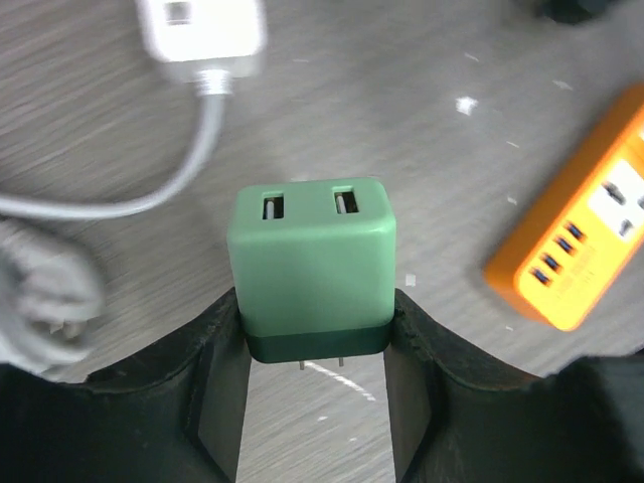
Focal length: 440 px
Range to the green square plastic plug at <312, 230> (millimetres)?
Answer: 98 millimetres
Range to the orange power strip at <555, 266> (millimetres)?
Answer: 232 millimetres
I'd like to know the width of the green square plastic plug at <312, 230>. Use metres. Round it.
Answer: 0.04 metres
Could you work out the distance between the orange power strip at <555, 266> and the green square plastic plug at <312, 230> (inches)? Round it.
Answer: 7 inches
